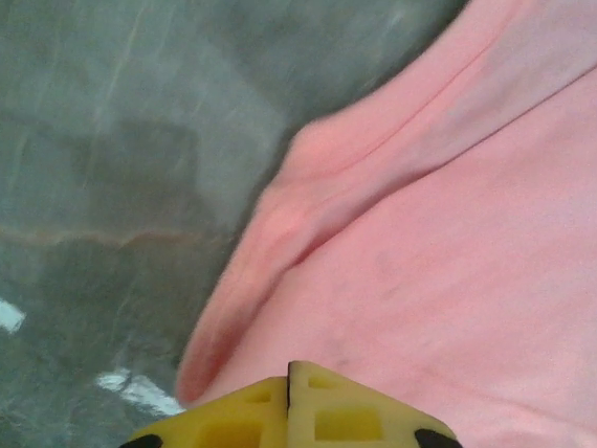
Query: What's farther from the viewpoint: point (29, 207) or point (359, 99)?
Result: point (359, 99)
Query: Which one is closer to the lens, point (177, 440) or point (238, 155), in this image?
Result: point (177, 440)
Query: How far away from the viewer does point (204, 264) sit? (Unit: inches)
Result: about 5 inches
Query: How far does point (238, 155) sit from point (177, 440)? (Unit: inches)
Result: about 3 inches
